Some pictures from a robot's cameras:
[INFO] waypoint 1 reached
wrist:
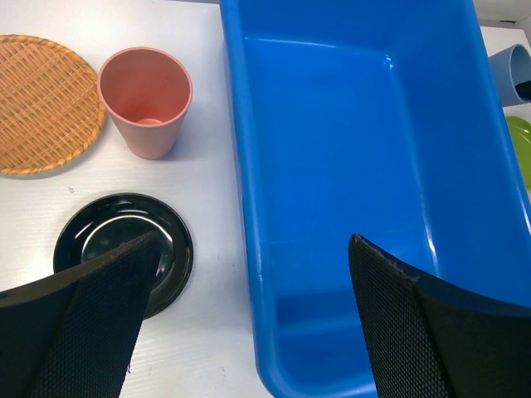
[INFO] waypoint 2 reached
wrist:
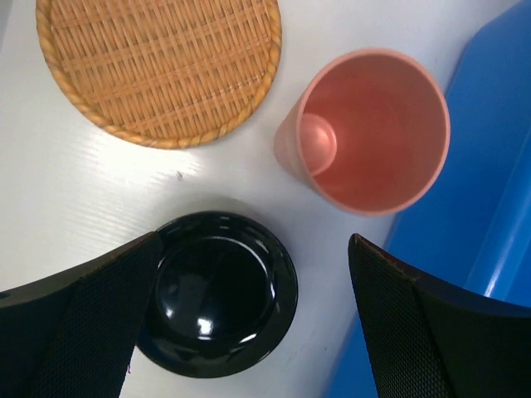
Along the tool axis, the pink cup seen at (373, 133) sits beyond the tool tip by 0.11 m.
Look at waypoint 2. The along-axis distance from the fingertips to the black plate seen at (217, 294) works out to 0.04 m.
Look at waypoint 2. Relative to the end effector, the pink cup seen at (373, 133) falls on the right.
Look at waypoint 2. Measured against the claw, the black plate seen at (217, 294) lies left.
